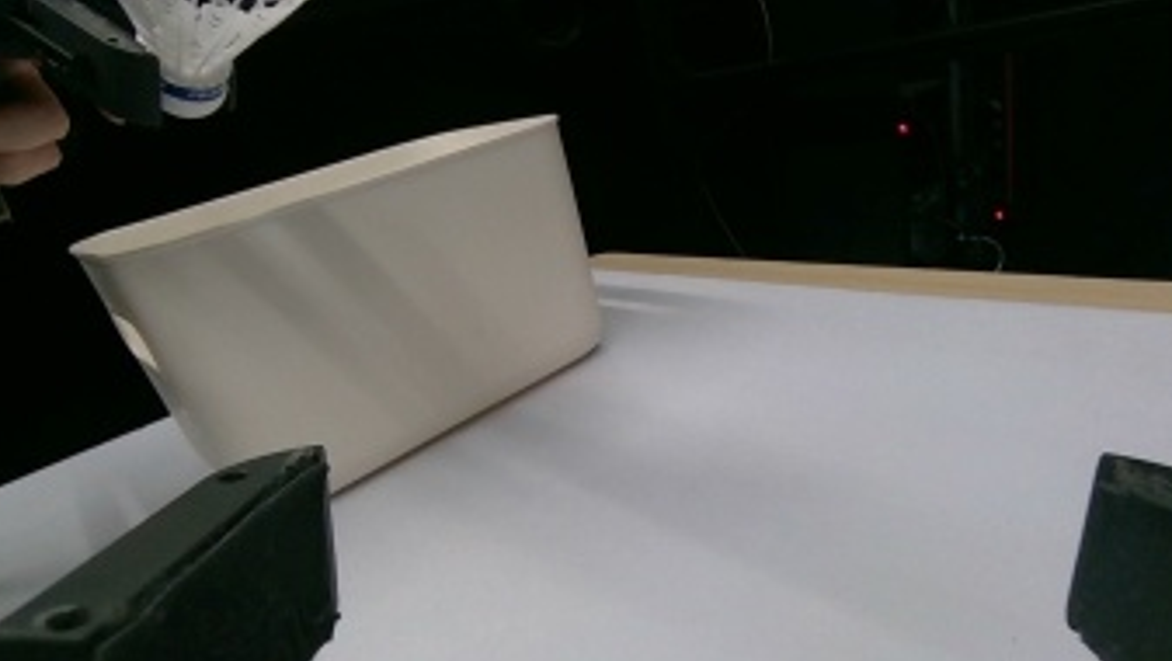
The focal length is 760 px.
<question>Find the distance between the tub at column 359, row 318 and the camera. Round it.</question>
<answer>39 cm</answer>
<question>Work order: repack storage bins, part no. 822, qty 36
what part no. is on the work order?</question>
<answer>Part no. 822</answer>
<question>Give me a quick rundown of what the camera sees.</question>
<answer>An off-white open container sits on a white tabletop with a light wood-coloured edge, and dark gripper fingers show at the bottom corners. At the top left, another dark gripper holds a white shuttlecock, with part of a hand next to it. The background is mostly black with a couple of small red lights.</answer>
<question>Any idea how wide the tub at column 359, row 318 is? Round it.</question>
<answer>24 cm</answer>
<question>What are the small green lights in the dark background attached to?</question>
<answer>The small lights back there are red, not green, and it's too dark to tell what they're attached to.</answer>
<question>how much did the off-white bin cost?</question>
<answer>Can't tell its price from a photo.</answer>
